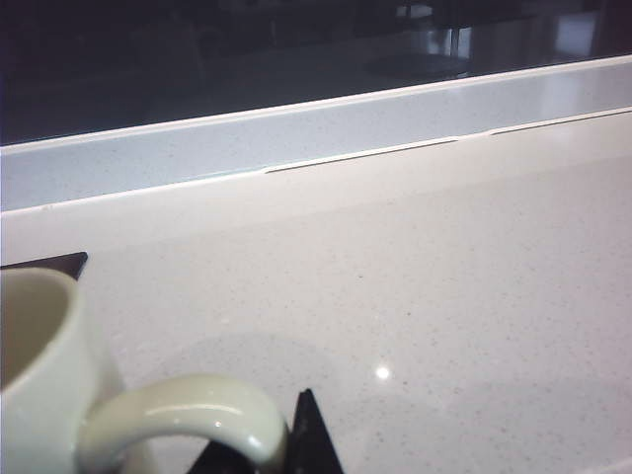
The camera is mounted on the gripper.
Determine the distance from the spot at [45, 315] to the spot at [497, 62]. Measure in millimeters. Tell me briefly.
The distance is about 460mm.
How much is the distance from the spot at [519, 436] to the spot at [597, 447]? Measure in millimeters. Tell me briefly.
That's roughly 26mm.
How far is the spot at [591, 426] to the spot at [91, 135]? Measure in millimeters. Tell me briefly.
Somewhere around 406mm.
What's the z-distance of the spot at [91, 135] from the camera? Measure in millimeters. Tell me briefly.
Depth: 391mm.
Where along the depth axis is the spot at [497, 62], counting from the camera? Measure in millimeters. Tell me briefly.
Estimated at 450mm.
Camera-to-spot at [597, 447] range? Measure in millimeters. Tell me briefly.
Around 161mm.
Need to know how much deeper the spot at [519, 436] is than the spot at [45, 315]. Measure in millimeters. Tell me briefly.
The spot at [519, 436] sits 59mm further back.
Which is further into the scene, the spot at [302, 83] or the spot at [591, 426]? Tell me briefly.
Probably the spot at [302, 83].
